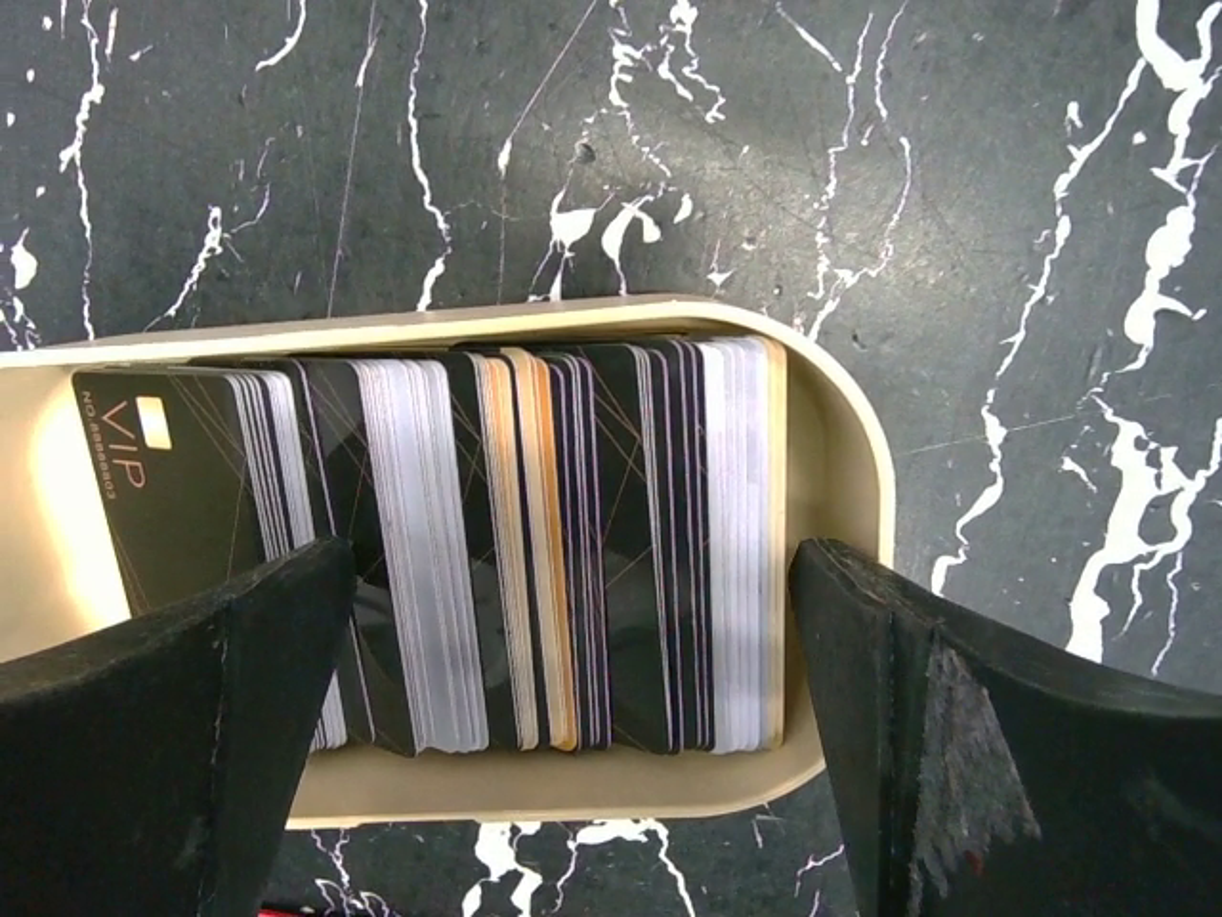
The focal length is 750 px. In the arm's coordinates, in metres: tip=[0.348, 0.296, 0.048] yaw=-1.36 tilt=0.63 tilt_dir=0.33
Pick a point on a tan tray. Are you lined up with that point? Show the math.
Tan tray: pixel (58, 558)
Spot straight below the gripper: (571, 550)
Offset right in the image ≈ -0.126 m
Offset up in the image ≈ -0.013 m
Image right, in the arm's axes = (cos(yaw), sin(yaw)) = (cos(-1.36), sin(-1.36)) = (0.209, -0.978)
Image up, in the arm's axes = (-sin(yaw), cos(yaw)) = (0.978, 0.209)
Move = offset right * image right + offset up * image up = -0.126 * (0.209, -0.978) + (-0.013) * (0.978, 0.209) = (-0.039, 0.121) m
Goal = tip + move = (0.348, 0.296) + (-0.039, 0.121) = (0.309, 0.417) m
Length of the move = sqrt((-0.039)^2 + 0.121^2) = 0.127 m
Lined up (within 0.02 m)? 0.127 >= 0.02, so no
